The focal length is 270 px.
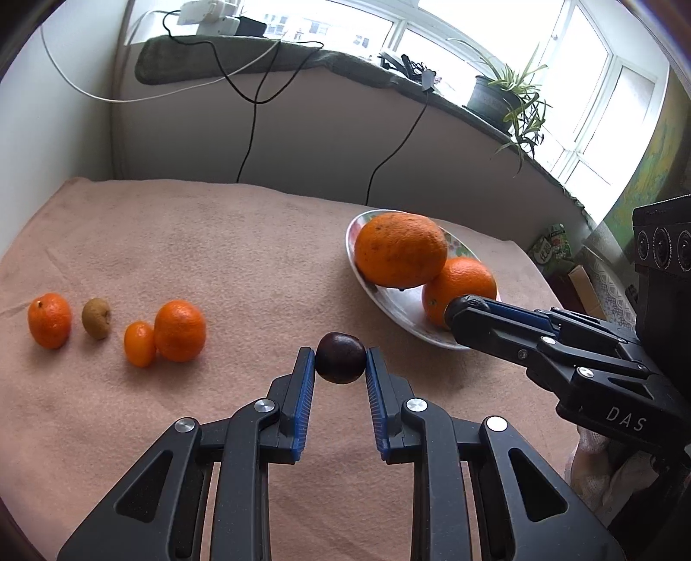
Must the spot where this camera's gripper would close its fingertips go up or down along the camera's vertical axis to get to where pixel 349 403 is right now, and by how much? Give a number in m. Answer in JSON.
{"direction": "down", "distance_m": 0.041}

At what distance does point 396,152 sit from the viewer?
434mm

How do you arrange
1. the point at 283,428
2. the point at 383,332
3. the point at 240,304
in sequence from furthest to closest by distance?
the point at 383,332 > the point at 240,304 > the point at 283,428

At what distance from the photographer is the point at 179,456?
51 mm

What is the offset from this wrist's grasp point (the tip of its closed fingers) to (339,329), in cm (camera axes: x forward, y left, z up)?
(7.0, 0.0, 0.2)

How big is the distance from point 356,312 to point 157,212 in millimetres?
220

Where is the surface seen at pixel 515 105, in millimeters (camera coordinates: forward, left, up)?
(357, -358, 373)

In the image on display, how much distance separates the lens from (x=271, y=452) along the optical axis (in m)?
0.064

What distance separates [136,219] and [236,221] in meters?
0.109

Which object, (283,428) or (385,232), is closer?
(283,428)

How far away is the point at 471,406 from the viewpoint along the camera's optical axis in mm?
182

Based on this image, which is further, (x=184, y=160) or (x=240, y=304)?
(x=184, y=160)

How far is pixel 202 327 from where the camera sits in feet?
0.465

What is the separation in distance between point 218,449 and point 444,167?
1.854ft

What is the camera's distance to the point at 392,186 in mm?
486

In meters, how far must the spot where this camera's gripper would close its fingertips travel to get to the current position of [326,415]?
0.049

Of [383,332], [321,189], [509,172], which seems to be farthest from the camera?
[509,172]

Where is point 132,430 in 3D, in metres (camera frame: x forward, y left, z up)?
(0.099, 0.118, -0.081)

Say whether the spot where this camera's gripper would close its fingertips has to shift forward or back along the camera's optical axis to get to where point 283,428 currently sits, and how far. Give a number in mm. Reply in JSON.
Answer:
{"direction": "back", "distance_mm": 59}

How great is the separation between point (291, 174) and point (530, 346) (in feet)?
1.411

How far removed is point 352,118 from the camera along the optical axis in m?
0.371

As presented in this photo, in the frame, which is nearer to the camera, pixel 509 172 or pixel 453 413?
pixel 453 413

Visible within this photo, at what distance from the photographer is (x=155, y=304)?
16.0 centimetres

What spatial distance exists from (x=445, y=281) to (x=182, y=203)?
0.266 meters

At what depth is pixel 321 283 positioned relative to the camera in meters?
0.226

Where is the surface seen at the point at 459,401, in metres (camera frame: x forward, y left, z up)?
(0.183, -0.095, -0.091)

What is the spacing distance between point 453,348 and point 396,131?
387 mm
